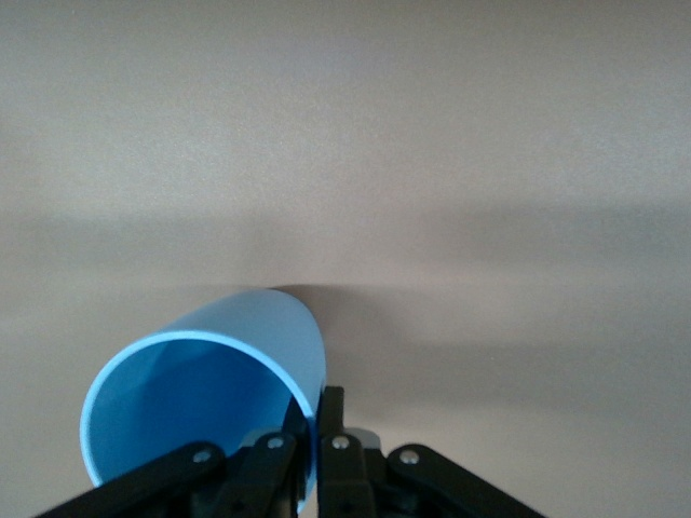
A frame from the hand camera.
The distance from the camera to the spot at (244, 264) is 22.9 cm.
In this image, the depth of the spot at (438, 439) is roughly 23.1 cm.
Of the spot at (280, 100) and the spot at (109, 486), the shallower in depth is the spot at (109, 486).
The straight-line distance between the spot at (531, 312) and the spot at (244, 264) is 15.3 cm.
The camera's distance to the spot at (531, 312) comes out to 21.3 cm.
